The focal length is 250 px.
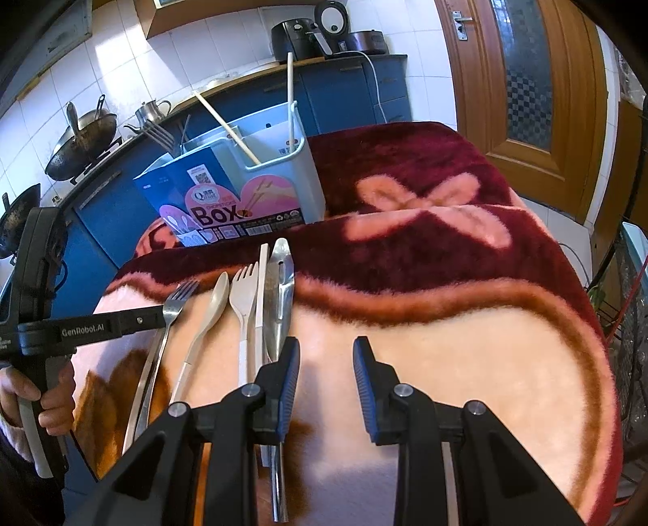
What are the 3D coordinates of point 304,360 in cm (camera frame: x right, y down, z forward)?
(-1.2, 4.6, 13.8)

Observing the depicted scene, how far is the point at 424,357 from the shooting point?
0.392ft

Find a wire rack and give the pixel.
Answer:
[610,309]

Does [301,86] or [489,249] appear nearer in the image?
[489,249]

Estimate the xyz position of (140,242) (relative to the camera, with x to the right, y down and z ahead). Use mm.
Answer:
(-342, -71, 365)

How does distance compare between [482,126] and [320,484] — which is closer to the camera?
[320,484]

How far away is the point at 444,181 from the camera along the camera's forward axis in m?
0.23

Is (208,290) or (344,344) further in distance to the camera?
(208,290)

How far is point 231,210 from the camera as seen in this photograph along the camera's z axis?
21.7 centimetres

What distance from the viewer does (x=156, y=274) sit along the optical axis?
24.9 centimetres

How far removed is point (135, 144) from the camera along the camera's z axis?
431 mm

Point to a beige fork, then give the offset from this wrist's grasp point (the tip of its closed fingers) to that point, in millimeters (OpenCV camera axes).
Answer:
(243, 300), offset (-61, -22, 46)

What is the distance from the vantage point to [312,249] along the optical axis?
0.658ft

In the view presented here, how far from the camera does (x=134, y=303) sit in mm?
232

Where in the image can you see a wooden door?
(523, 81)

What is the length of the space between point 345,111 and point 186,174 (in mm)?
957

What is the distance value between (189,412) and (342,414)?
0.07m

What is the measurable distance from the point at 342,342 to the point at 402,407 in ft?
0.22

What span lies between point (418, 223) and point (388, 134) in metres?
0.27

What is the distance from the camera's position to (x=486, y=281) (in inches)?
5.36
